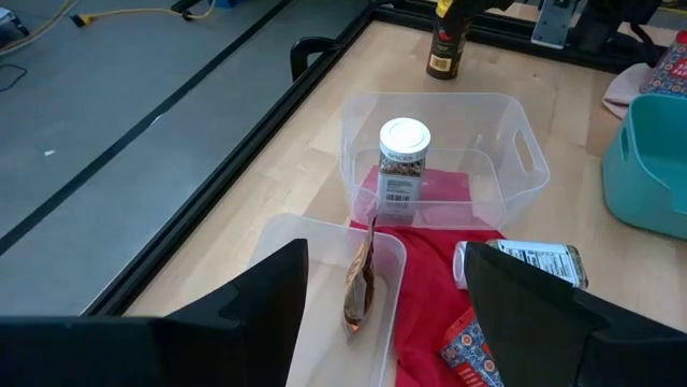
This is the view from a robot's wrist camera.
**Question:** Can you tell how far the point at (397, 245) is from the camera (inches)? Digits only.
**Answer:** 12

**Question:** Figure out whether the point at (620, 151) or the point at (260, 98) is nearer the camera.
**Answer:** point at (620, 151)

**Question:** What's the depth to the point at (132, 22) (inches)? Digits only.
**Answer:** 103

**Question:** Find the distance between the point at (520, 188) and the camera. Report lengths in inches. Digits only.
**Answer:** 15

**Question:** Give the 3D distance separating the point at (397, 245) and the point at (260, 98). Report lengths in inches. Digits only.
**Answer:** 74

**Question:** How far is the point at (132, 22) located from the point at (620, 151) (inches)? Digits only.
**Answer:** 126

